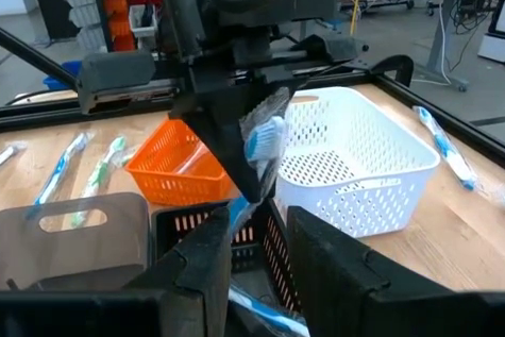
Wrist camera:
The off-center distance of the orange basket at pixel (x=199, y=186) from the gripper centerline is thirty-seven millimetres to the left.
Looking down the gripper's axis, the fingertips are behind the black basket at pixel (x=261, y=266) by one hundred seventy millimetres.
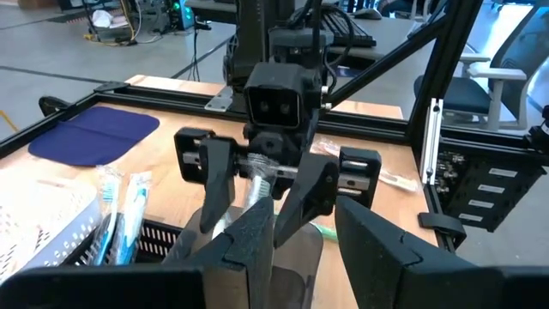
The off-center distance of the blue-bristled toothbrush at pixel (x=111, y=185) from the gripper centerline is two hundred six millimetres to the left.
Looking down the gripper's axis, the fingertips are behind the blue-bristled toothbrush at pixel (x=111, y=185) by one hundred ninety-eight millimetres.
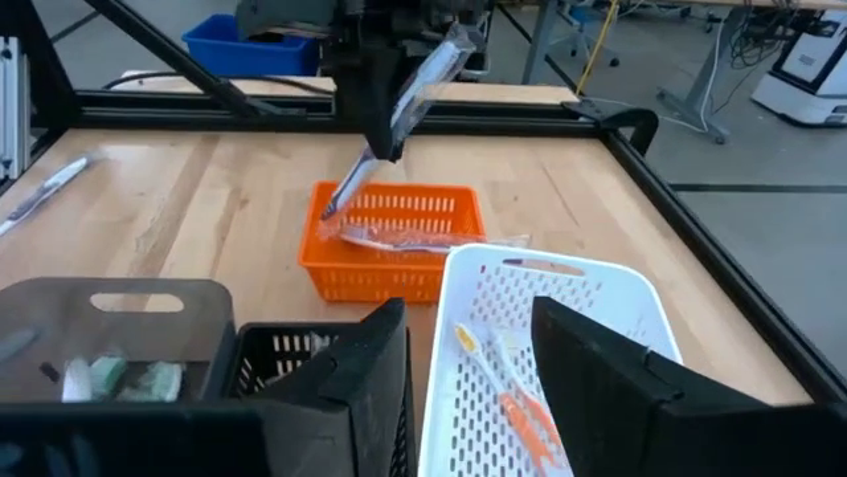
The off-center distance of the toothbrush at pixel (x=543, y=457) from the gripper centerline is sixty-eight millimetres to the right.
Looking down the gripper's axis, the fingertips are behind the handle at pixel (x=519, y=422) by one hundred forty millimetres.
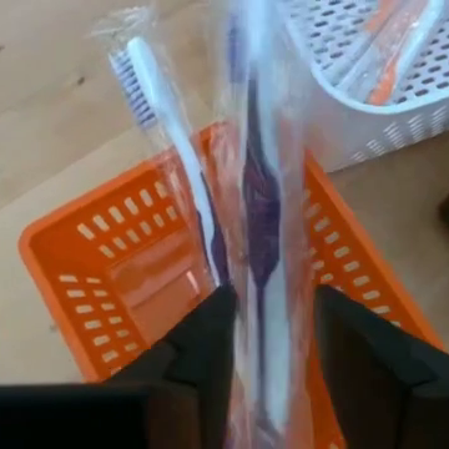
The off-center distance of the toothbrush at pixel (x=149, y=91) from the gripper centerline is forty-one millimetres to the left.
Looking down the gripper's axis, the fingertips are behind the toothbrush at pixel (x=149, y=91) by fifty-six millimetres.
